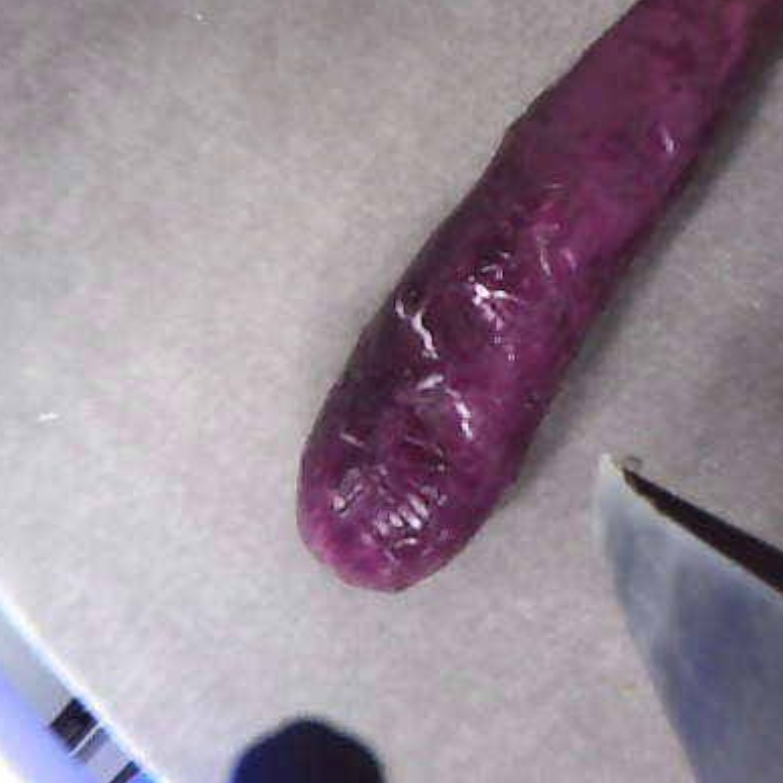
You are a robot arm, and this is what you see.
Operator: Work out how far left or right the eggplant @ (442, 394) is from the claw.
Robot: Best guess: 1.0 inches to the right.
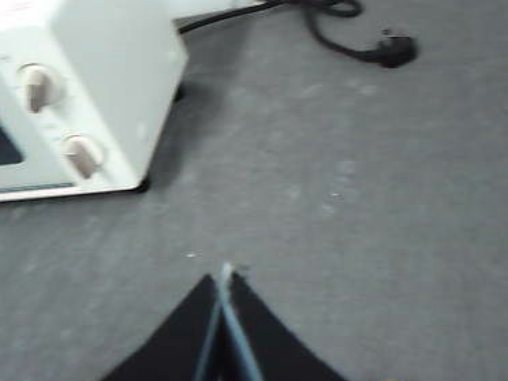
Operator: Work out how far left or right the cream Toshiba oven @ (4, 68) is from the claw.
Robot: Best guess: 6.7 inches to the left.
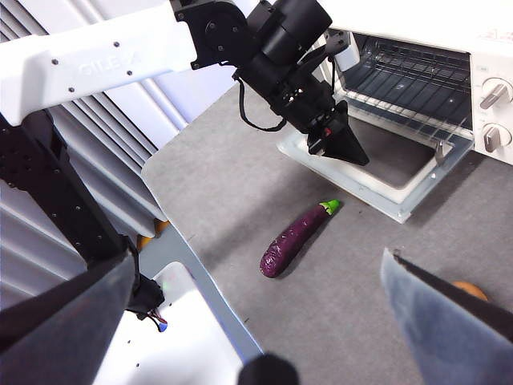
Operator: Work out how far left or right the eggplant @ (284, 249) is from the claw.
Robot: Best guess: 1.3 inches to the right.
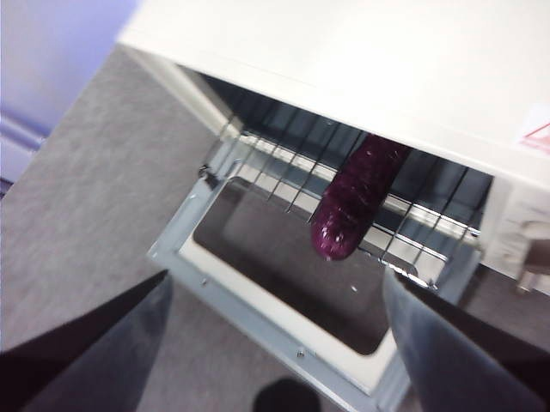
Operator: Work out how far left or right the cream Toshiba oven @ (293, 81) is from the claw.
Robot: Best guess: 0.3 inches to the right.
